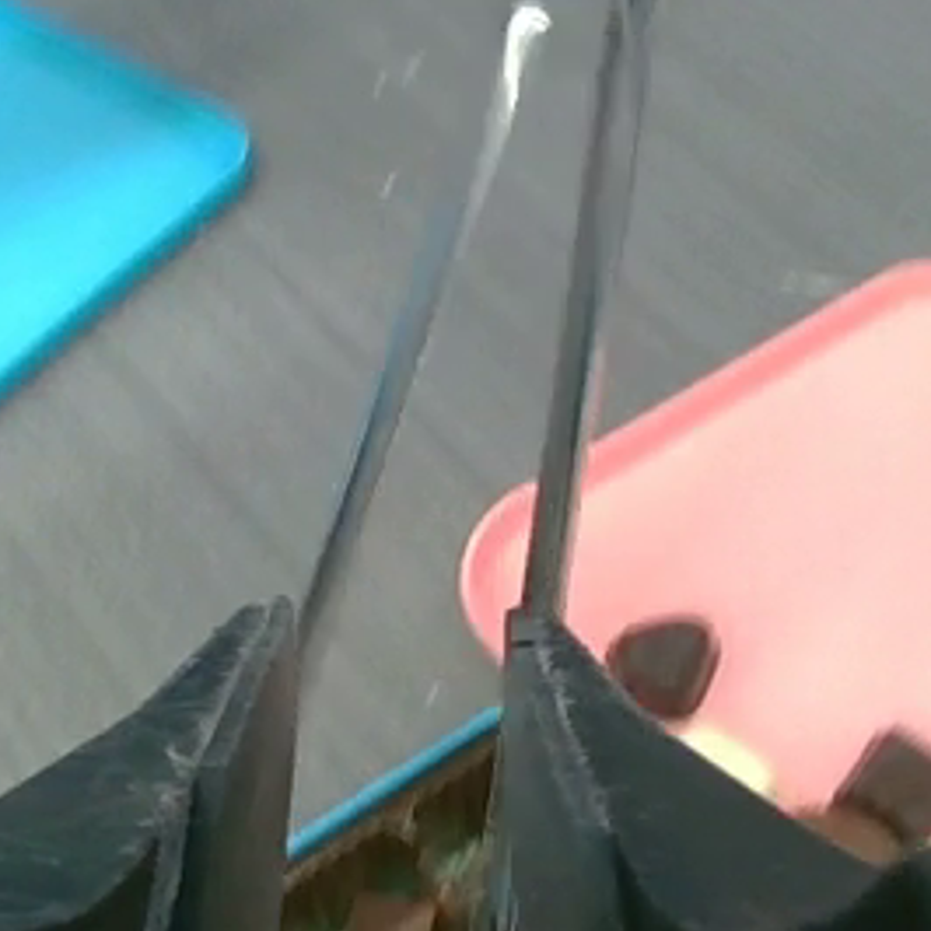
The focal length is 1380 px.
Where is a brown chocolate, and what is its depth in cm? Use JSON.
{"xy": [666, 659], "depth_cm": 38.2}
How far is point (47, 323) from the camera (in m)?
0.48
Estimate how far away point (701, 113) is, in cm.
52.7
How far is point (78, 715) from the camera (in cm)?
40.1
